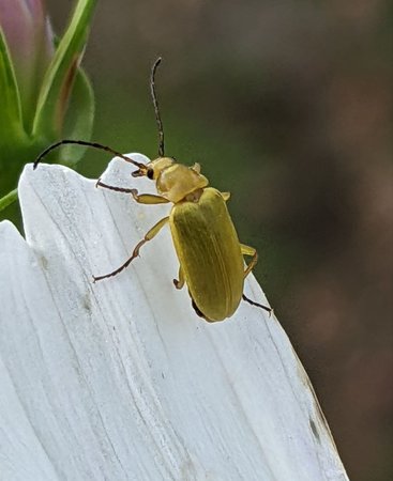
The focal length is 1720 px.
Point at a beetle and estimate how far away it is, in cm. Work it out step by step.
Position in the image: (190, 229)
Endpoints: (151, 71), (269, 312)
Apparent span = sqrt((269 - 151)^2 + (312 - 71)^2) = 268 px
Real span ≈ 1.2 cm
Distance from the camera = focal length * real span / apparent span = 1720 * 1.2 / 268 = 7.7 cm
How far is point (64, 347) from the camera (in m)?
0.064
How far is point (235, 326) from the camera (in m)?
0.072
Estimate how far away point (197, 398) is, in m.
0.068
